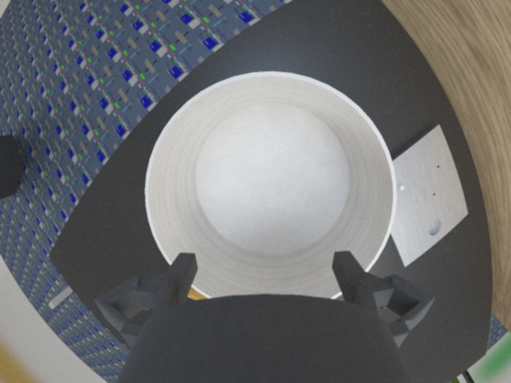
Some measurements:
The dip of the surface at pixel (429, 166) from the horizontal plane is 0 deg.
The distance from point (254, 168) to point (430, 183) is 11.6 inches.
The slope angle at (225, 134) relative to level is 0 deg.
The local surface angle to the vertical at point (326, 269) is 1 deg.
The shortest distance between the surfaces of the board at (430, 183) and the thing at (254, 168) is 0.7 inches.
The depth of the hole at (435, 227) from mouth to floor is 0.3 inches.
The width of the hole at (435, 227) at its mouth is 1.3 inches.
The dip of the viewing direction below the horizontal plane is 75 deg.
